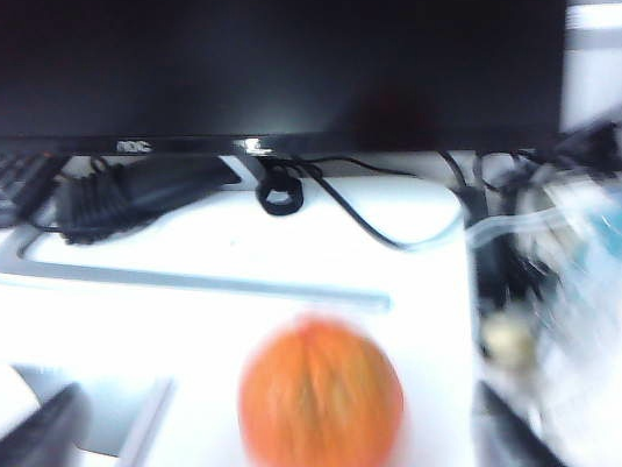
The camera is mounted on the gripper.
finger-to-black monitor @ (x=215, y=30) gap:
25.8 centimeters
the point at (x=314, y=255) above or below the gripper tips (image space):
above
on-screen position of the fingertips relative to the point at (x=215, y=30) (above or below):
below
